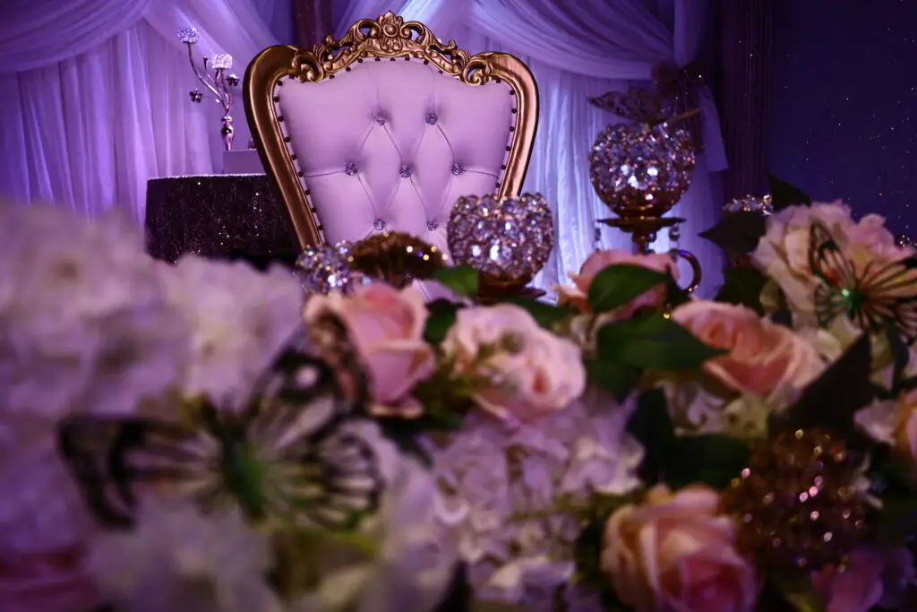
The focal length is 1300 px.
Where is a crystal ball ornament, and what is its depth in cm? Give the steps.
Position in the image: (501, 238)
Opposite edges: (447, 229), (552, 246)
Apparent span = sqrt((552 - 447)**2 + (246 - 229)**2) = 106 px
Actual span ~ 12.2 cm
Distance from the camera = focal length * actual span / apparent span = 1300 * 12.2 / 106 = 149.6 cm
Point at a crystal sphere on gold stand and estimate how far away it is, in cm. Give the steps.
Position in the image: (645, 181)
Opposite edges: (628, 124), (689, 289)
Apparent span = sqrt((689 - 628)**2 + (289 - 124)**2) = 176 px
Actual span ~ 24.7 cm
Distance from the camera = focal length * actual span / apparent span = 1300 * 24.7 / 176 = 182.4 cm
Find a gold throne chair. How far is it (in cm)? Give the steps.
Position in the image: (387, 130)
Opposite edges: (252, 133), (535, 122)
Apparent span = sqrt((535 - 252)**2 + (133 - 122)**2) = 283 px
Actual span ~ 67.8 cm
Distance from the camera = focal length * actual span / apparent span = 1300 * 67.8 / 283 = 311.4 cm
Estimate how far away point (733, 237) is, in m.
1.344
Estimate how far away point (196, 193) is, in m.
4.067
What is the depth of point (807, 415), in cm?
114.7
